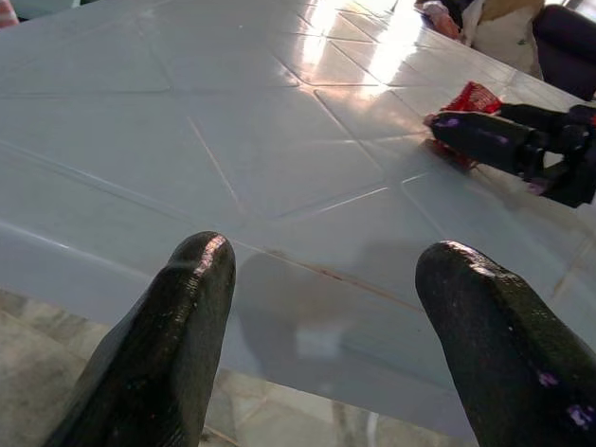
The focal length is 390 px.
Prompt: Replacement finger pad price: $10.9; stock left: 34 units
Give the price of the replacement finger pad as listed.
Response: $10.9

Prompt: Can you tell me whether the point at (108,245) or the point at (473,97) is closer to the camera?
Response: The point at (108,245)

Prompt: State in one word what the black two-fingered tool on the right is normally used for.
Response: Gripping

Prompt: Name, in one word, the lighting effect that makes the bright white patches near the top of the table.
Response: Reflection

Prompt: Camera-to-point at (432,295) range?
Response: About 3.8 in

Prompt: The point at (67,75) — depth?
Response: About 7.8 in

Prompt: Could you estimate how far the point at (172,193) is from the camera?
Response: About 6.4 in

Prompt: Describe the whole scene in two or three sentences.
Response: Two dark gripper fingers reach over a pale, glossy surface marked with straight lines. On the right, another black gripper is at a small crumpled red item. A tiled floor shows below the edge of the surface, and some blurry clutter is in the background.

